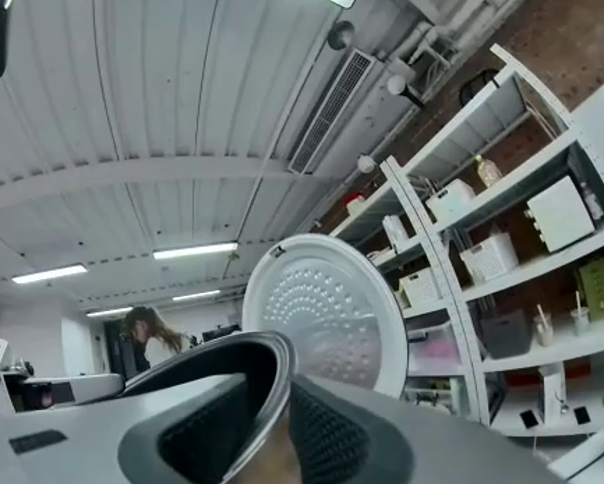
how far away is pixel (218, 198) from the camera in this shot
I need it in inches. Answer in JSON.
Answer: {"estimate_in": 97.0}
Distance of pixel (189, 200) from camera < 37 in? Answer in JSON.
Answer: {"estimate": false}
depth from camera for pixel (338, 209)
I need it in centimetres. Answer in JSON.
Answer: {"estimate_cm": 277.2}
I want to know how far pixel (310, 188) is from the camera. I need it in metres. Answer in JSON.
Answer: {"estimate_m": 2.961}
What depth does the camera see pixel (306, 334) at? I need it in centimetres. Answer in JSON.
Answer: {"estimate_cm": 25.9}
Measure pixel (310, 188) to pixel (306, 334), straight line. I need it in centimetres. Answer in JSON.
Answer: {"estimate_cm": 283.8}
